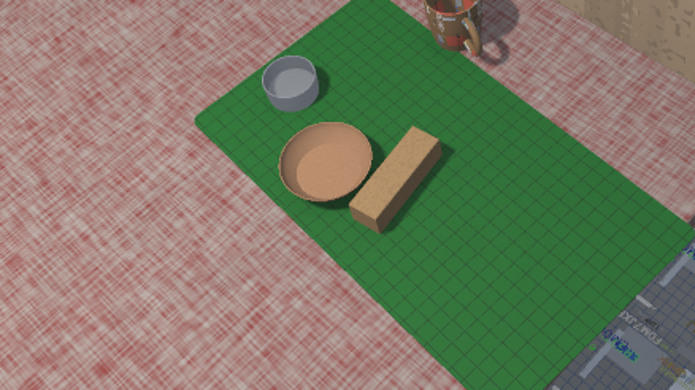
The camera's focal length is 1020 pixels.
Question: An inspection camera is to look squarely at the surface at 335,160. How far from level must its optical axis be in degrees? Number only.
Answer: 90

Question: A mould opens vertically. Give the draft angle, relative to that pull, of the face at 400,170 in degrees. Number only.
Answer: 89

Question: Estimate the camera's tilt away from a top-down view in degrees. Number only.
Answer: 33

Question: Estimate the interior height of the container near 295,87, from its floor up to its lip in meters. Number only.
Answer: 0.023

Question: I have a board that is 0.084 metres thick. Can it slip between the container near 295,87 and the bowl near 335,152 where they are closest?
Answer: No

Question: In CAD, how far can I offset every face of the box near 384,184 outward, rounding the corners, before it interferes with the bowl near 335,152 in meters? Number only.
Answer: 0.007

